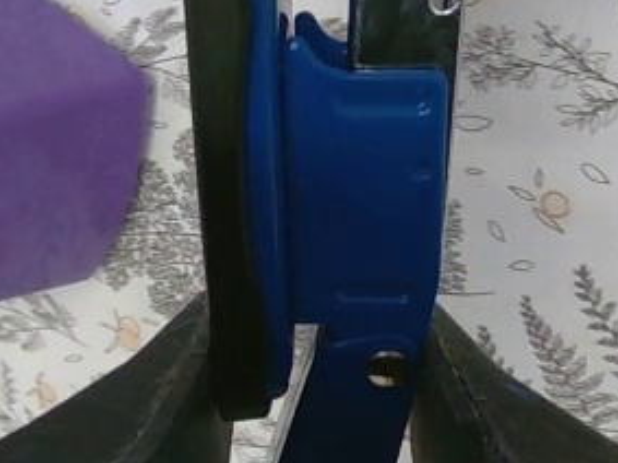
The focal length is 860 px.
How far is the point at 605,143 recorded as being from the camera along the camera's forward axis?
220mm

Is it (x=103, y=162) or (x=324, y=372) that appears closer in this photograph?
(x=324, y=372)

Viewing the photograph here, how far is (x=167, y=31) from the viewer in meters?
0.280

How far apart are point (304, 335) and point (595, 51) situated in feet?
0.431

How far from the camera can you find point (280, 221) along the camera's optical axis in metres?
0.108

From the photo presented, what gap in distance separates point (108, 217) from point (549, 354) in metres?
0.157

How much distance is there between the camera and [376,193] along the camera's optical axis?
0.110m

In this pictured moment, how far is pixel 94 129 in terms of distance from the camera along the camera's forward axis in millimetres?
278

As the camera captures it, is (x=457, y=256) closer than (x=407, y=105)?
No

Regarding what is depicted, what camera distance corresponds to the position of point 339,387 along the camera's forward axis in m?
0.123

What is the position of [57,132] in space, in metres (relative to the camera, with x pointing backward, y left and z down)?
(-0.266, 0.077, -0.031)

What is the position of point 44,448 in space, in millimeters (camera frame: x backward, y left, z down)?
(-82, 25, 21)

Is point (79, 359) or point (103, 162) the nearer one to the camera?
point (103, 162)

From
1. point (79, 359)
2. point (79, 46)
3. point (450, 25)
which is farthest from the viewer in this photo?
point (79, 359)

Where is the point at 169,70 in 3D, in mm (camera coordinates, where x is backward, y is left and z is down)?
(-285, 46, -53)

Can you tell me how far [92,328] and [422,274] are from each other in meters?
0.257

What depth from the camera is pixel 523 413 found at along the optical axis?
0.092m

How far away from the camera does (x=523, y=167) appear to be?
9.21 inches

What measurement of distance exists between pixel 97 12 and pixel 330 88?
0.692 ft

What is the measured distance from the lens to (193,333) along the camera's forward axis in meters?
0.123

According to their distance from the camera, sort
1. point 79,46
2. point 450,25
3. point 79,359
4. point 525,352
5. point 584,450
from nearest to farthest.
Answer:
point 584,450 < point 450,25 < point 525,352 < point 79,46 < point 79,359

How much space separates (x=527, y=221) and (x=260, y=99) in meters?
0.154

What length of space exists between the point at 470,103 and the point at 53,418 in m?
0.169
